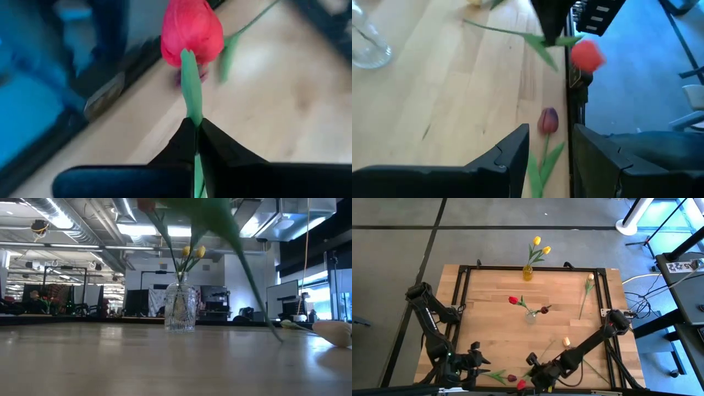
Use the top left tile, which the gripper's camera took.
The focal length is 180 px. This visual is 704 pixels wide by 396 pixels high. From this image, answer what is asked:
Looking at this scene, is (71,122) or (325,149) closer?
(71,122)

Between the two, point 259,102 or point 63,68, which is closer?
point 63,68

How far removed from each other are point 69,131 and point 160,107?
97mm

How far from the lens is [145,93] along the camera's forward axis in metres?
0.211

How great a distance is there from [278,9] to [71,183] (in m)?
0.444

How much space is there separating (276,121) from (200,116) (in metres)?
0.224

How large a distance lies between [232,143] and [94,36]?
200 mm

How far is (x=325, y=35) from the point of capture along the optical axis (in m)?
0.387

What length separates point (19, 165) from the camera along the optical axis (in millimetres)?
150

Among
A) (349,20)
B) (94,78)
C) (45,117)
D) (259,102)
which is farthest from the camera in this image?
(349,20)

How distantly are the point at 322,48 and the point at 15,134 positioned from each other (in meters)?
0.525

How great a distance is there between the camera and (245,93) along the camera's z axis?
26.5 cm

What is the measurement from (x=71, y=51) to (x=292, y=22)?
0.407m

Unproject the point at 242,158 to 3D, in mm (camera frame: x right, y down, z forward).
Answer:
(23, 21, 60)

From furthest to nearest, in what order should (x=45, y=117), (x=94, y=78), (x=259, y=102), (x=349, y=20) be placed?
(x=349, y=20) → (x=259, y=102) → (x=45, y=117) → (x=94, y=78)

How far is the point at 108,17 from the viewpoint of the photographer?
21.9 centimetres

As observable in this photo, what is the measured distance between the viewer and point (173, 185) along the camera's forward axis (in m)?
0.034

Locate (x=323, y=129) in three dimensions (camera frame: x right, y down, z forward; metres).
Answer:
(0.258, 0.055, 0.306)

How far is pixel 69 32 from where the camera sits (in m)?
0.198

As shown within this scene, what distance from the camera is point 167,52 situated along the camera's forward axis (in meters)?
0.112

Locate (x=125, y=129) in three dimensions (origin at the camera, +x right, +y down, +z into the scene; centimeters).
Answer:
(-5.3, 3.5, 19.2)

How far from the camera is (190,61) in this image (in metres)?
0.102

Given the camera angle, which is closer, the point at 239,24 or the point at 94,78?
the point at 94,78
